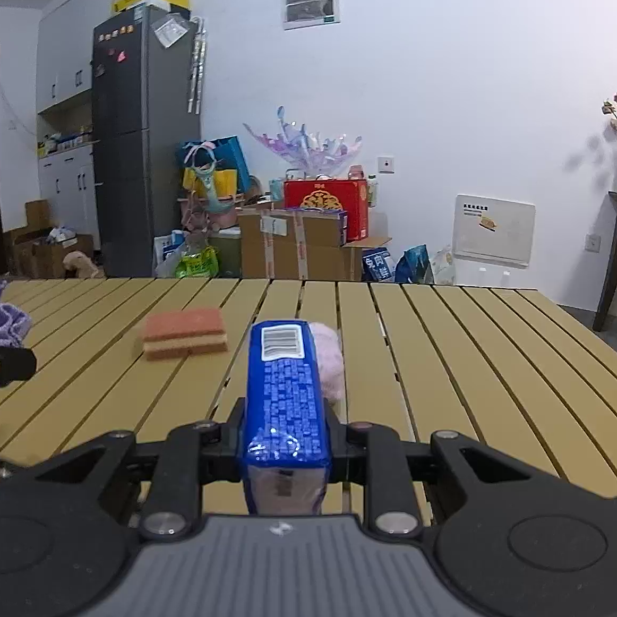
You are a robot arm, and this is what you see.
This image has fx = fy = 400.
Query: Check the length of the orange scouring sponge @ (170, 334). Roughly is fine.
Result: 10 centimetres
